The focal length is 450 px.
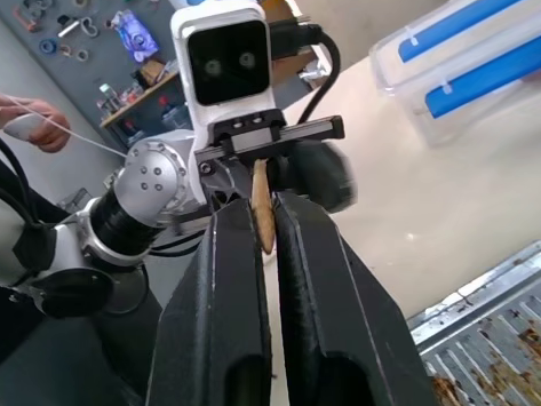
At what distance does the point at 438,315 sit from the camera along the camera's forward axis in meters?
0.256

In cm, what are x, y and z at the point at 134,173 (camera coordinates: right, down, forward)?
(-9.6, -2.1, 31.3)

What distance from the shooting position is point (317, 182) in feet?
0.662

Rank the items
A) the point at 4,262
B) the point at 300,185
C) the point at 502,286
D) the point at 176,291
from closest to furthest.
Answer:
the point at 176,291 → the point at 300,185 → the point at 502,286 → the point at 4,262

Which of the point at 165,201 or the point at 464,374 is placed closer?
the point at 464,374

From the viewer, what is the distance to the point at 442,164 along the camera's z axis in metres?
0.392

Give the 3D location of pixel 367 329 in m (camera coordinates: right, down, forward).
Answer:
(0.013, 0.017, 0.063)

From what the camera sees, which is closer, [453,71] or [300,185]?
[300,185]

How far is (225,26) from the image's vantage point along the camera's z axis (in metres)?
0.205

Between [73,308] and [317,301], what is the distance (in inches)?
13.38

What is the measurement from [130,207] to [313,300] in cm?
27.7

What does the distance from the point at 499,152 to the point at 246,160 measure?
243 millimetres

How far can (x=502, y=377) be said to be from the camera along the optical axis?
22.5 cm

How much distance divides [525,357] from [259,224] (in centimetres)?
19.7

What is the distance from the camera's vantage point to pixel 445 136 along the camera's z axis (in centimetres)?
42.0

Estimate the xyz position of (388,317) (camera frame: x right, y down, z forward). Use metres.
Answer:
(0.016, 0.016, 0.065)

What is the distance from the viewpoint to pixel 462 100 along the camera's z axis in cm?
35.7

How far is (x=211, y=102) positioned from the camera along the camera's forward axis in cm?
22.5

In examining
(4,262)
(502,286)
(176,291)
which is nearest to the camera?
(176,291)

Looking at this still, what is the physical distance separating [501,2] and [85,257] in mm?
456

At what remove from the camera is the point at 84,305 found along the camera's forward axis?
1.169ft

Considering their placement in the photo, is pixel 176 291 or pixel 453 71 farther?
pixel 453 71

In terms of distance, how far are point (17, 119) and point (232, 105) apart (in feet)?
2.555
